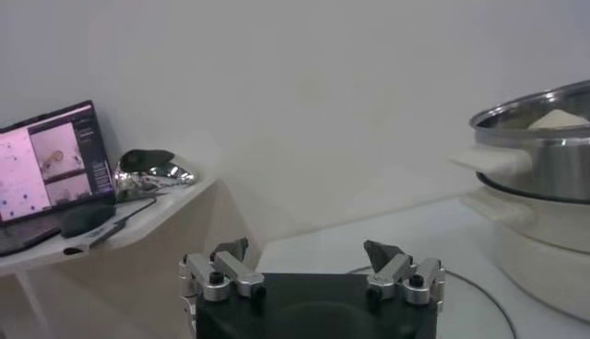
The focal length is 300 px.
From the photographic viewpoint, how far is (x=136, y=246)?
0.803m

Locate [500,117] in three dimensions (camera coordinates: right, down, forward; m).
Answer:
(0.295, -0.077, 0.435)

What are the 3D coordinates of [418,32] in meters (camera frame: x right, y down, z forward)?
(0.254, -0.288, 0.629)

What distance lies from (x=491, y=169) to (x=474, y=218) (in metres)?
0.332

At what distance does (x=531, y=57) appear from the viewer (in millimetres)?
620

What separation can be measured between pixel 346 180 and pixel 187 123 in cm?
39.8

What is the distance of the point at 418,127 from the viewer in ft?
2.210

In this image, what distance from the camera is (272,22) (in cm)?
64.8

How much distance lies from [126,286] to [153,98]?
524 millimetres

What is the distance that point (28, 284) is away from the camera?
86.2 cm

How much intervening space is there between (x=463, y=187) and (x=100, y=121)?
879 millimetres

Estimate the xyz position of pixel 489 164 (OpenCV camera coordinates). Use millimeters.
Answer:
(202, -7, 316)

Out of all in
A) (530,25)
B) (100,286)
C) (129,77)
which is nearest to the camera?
(530,25)

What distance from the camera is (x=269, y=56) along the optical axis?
666 millimetres

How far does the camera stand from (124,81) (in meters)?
0.707

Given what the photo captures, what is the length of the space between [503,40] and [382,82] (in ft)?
0.841

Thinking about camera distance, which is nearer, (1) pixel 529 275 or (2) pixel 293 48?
(1) pixel 529 275

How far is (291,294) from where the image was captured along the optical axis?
0.152 m

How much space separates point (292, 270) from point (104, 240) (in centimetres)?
34.0

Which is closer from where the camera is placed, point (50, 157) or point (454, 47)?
point (454, 47)

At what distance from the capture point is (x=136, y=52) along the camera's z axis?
68.8 cm

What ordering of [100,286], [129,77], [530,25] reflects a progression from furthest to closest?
1. [100,286]
2. [129,77]
3. [530,25]

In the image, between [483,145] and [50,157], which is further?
[50,157]
